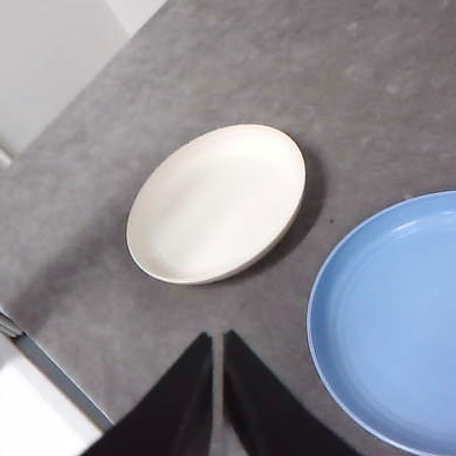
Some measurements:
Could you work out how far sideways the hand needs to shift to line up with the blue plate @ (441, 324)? 0.158 m right
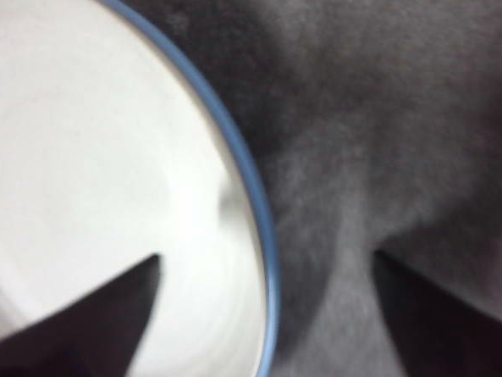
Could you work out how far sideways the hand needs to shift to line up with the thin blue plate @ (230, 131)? 0.012 m left
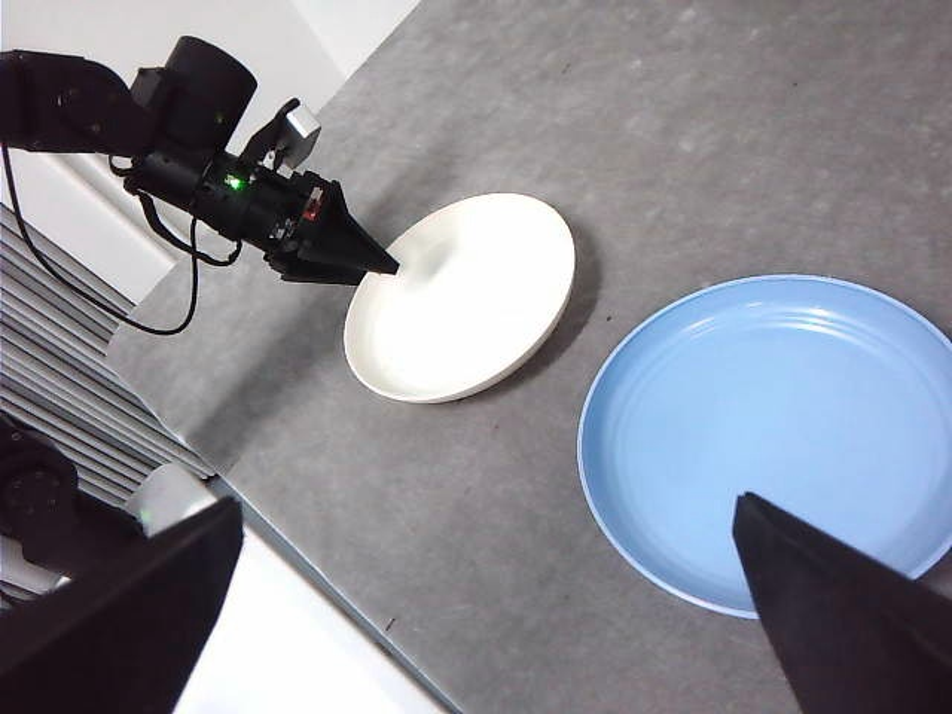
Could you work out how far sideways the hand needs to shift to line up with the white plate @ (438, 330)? 0.040 m left
